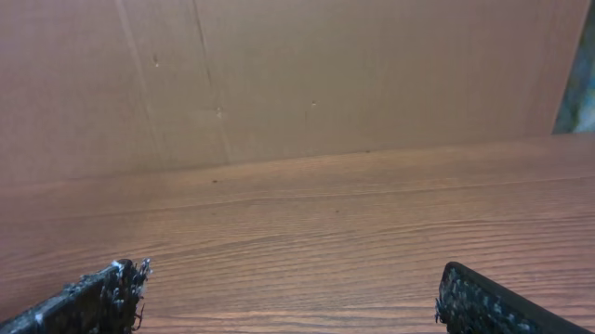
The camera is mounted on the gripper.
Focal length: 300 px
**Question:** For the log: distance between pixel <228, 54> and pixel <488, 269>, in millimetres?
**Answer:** 521 millimetres

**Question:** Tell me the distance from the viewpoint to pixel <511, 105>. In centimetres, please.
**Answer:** 57.7 centimetres

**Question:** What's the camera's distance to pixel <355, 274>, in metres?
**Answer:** 0.332 metres

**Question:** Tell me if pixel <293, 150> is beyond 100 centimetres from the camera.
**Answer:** no

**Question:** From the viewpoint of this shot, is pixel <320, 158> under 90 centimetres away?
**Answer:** yes

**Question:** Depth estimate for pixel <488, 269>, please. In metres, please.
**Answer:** 0.316 metres

